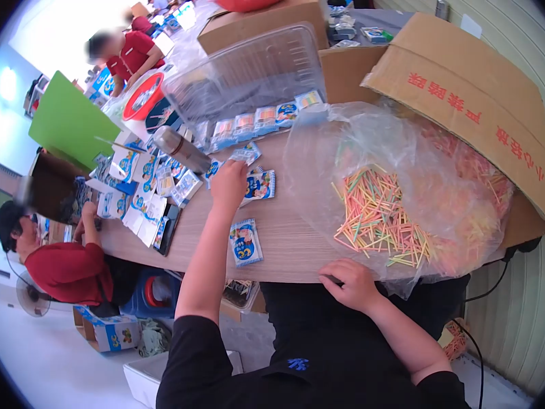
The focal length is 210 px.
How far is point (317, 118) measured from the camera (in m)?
0.408

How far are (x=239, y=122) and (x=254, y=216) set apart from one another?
0.919ft

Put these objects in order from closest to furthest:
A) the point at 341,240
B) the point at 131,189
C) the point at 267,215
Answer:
1. the point at 341,240
2. the point at 267,215
3. the point at 131,189

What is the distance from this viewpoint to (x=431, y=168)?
0.261m

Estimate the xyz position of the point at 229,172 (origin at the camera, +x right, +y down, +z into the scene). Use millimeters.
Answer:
(-91, -69, 440)

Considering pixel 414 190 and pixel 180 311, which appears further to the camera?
pixel 180 311

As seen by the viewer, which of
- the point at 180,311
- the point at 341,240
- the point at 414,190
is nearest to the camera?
the point at 414,190

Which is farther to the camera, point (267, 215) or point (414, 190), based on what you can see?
point (267, 215)

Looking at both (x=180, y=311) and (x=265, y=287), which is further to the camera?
(x=265, y=287)

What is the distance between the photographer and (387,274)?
1.234 feet

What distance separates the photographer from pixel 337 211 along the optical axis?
0.441 meters

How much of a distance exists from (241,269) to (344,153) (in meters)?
0.372

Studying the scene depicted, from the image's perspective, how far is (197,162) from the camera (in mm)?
583

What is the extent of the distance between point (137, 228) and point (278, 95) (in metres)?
0.656

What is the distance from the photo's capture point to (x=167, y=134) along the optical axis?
1.468 ft

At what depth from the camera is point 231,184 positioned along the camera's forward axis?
433 millimetres

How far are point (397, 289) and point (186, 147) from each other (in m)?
0.616

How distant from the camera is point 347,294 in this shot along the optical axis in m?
0.352

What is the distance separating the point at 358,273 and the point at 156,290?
145.0 cm

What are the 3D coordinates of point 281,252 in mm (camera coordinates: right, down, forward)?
(19, 109, 469)

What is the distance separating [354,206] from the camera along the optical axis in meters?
0.432

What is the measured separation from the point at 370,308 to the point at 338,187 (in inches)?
10.26

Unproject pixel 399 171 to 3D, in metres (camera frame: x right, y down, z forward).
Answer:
(0.196, -0.051, 0.278)
